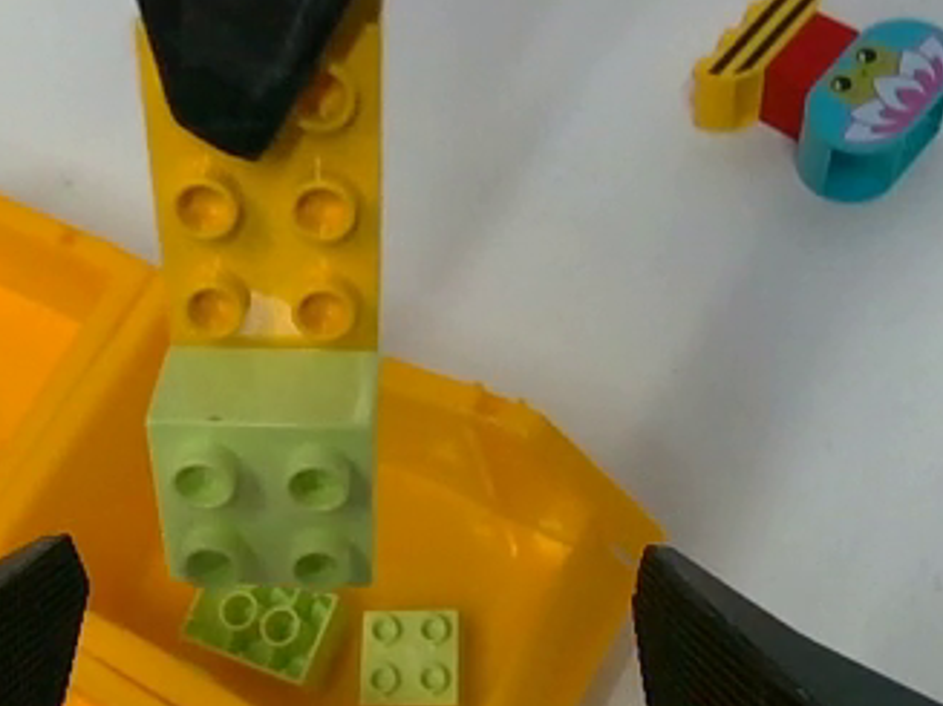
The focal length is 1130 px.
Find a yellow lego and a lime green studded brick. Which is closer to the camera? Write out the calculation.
Yellow lego: pixel (269, 240), depth ≈ 15.7 cm
Lime green studded brick: pixel (410, 644), depth ≈ 36.3 cm
Compare the depths: 15.7 < 36.3
Answer: yellow lego
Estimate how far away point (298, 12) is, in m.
0.131
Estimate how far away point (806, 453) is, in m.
0.383
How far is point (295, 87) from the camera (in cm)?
13.7
